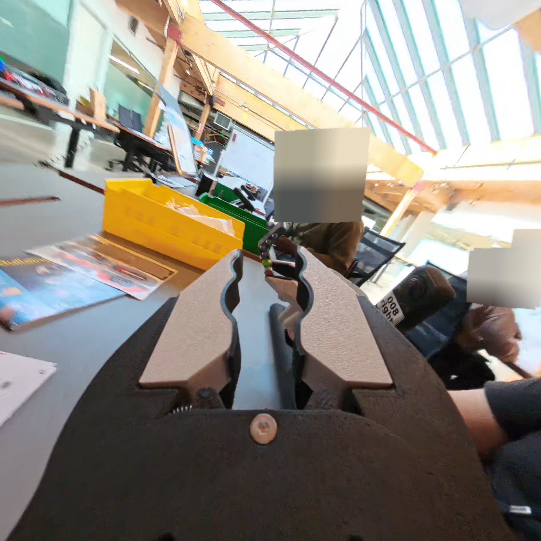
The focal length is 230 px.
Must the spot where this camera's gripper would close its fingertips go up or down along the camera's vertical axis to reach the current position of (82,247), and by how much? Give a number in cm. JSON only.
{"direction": "up", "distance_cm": 2.3}

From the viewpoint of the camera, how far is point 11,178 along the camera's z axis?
0.477 metres

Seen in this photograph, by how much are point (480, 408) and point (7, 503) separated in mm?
505

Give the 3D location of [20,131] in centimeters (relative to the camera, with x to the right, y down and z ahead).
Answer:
(-377.5, -210.4, 343.4)

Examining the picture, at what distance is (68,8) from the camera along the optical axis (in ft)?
13.327

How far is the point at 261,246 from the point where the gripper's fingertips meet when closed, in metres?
0.047

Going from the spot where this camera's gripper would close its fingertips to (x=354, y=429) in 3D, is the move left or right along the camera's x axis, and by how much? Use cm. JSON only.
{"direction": "right", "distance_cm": 1.9}

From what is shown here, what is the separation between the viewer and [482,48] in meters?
4.182

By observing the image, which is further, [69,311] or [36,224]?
[36,224]

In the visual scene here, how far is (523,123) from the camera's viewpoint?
4.435m

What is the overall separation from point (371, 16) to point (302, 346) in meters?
7.680

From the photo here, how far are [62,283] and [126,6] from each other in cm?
767.0

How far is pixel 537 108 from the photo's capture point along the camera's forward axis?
13.604 ft

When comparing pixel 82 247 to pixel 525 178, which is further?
pixel 525 178

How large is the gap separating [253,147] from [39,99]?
8.341ft

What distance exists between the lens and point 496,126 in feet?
15.963

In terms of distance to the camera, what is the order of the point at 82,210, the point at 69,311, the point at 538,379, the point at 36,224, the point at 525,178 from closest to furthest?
the point at 69,311 < the point at 538,379 < the point at 36,224 < the point at 82,210 < the point at 525,178

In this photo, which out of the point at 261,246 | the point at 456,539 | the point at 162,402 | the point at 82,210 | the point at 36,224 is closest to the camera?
the point at 456,539

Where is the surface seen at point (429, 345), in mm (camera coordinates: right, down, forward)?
(1062, 500, 1513)

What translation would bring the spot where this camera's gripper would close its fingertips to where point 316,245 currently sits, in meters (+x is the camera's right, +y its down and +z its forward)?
(0.251, -0.124, 1.089)

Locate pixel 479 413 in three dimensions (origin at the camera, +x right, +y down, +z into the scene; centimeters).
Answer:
(30.3, 20.8, 33.0)

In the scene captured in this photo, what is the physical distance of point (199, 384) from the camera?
6.5 cm

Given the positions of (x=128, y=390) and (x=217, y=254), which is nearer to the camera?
(x=128, y=390)

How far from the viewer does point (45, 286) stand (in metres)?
0.271

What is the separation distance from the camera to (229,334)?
0.077m

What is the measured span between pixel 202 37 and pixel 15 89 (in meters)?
5.205

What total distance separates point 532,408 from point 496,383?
0.058m
